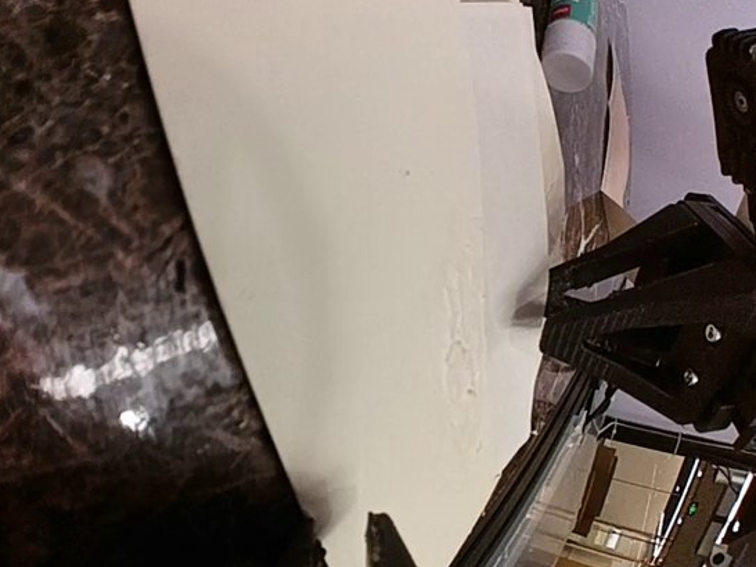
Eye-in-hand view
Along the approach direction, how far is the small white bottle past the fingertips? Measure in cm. 12.6 centimetres.
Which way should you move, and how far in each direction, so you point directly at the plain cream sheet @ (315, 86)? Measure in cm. 0.6 centimetres left, 8.6 centimetres up.
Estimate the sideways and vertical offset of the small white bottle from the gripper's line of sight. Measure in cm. 9.5 centimetres right, 11.4 centimetres up.
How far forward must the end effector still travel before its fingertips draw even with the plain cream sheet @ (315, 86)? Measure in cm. 2.1 centimetres.
